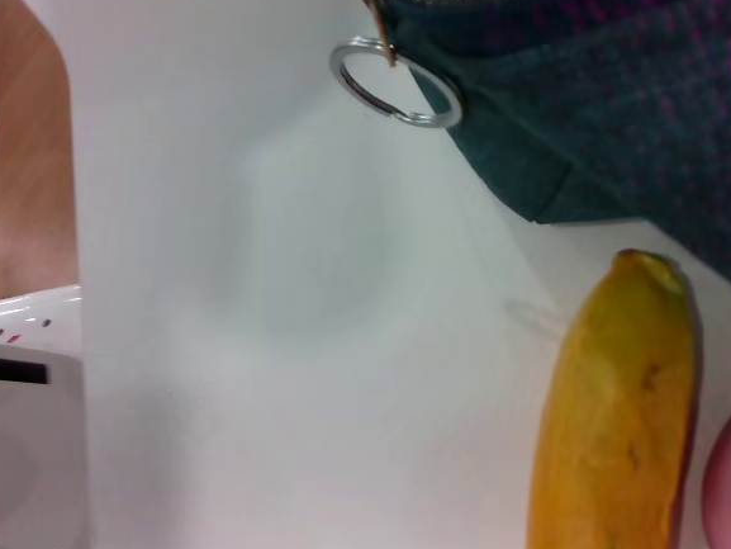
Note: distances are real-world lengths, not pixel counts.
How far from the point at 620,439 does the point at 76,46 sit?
23.5 cm

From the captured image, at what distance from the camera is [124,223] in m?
0.274

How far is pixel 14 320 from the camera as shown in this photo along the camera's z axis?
0.862 metres

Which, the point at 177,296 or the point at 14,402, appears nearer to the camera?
the point at 177,296

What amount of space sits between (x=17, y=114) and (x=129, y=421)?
117.8cm

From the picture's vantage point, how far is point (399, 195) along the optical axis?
0.257 metres

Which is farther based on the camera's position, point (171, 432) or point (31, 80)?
point (31, 80)

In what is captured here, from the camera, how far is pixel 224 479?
0.823 feet

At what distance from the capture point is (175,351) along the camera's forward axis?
26.2 cm

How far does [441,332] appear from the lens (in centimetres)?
24.6

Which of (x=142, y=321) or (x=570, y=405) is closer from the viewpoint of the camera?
(x=570, y=405)

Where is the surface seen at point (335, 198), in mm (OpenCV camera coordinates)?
(-10, -26, 261)

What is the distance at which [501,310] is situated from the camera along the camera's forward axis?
9.58 inches

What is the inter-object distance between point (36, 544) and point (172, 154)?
1.406 feet

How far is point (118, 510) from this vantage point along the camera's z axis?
25.6cm

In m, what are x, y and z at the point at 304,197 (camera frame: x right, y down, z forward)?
(-0.021, -0.027, 0.263)

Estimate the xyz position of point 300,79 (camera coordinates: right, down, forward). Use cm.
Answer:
(-2.3, -6.9, 27.1)

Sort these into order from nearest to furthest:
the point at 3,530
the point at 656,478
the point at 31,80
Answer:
the point at 656,478 < the point at 3,530 < the point at 31,80

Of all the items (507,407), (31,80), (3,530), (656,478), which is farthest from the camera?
(31,80)

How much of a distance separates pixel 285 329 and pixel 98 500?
0.083 m

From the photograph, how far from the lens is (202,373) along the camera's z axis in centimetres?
25.9

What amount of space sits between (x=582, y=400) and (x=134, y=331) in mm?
151

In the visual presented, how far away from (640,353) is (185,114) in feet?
0.574
